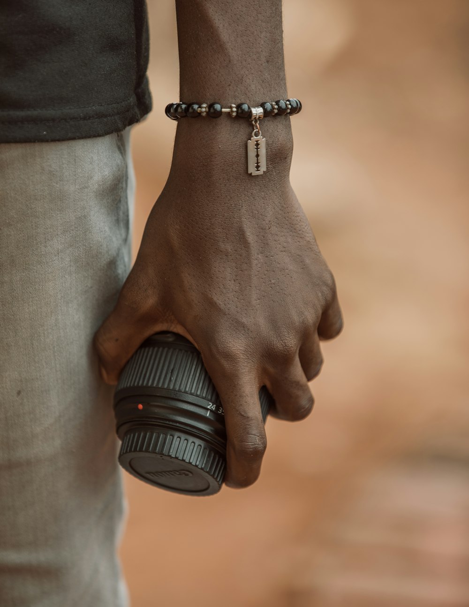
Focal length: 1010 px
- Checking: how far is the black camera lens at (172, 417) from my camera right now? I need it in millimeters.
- 569 mm.
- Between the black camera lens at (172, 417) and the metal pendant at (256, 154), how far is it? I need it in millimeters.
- They're about 155 mm apart.
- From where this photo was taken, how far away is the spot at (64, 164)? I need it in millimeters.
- The spot at (64, 164) sits about 549 mm away.
